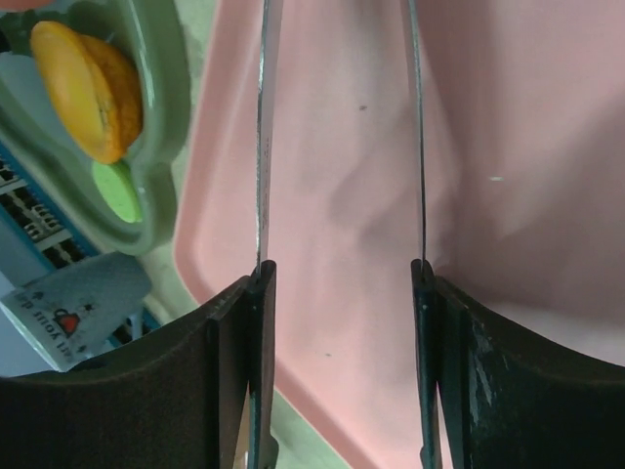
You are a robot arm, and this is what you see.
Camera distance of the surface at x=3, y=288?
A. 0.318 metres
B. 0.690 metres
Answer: B
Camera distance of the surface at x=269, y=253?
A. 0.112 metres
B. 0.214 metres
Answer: B
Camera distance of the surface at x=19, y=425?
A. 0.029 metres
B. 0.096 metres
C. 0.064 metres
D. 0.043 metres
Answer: D
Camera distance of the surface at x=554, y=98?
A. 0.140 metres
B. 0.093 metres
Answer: B
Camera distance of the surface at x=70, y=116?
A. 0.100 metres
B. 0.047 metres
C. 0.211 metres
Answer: C
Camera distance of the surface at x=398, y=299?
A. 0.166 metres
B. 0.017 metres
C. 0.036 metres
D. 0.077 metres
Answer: A
